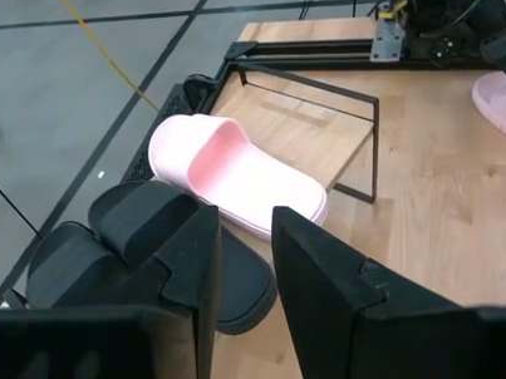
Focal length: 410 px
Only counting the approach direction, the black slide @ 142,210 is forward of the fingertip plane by 277mm.
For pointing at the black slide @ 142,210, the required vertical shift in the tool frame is down.
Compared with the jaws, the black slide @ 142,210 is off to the left.
